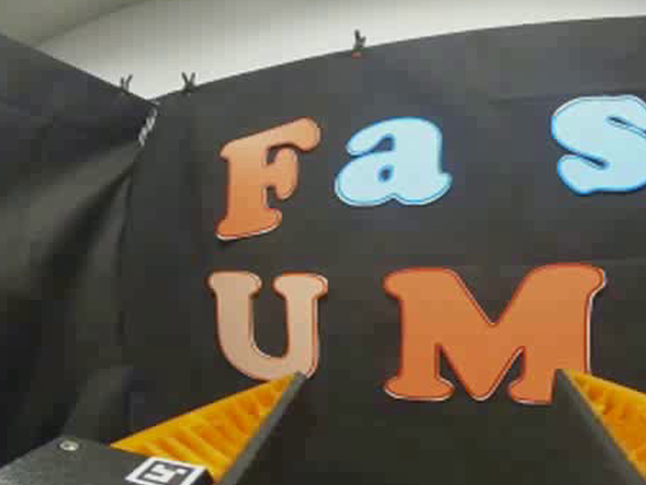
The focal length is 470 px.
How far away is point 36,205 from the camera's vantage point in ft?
2.866

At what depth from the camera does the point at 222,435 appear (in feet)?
0.360

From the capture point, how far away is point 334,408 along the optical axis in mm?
739

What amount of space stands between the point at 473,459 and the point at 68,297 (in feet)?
2.881

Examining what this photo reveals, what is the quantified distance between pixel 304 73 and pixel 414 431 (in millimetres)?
775

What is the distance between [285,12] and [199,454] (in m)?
1.687

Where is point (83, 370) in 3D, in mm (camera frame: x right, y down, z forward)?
(-557, 329, 931)

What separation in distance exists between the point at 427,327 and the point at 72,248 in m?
0.777

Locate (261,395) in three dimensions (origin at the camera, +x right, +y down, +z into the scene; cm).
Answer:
(-2.1, 5.3, 13.6)

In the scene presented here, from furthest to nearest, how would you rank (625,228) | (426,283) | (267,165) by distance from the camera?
(267,165), (426,283), (625,228)

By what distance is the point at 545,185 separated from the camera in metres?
0.617

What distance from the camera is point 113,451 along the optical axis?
86 mm

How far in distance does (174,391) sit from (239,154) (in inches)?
22.58

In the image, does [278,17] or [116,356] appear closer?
[116,356]

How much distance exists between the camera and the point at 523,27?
0.671m

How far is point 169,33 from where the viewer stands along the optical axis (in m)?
1.657

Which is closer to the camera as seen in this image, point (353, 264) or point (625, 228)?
point (625, 228)

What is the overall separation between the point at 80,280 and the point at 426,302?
2.492ft

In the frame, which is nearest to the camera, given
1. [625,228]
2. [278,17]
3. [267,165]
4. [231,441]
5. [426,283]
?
[231,441]

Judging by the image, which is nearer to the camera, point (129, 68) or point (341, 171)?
point (341, 171)

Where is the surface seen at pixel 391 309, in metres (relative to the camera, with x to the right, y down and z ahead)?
(0.103, 0.119, 0.714)

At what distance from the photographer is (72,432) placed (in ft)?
2.861

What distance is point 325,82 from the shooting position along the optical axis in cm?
85.7
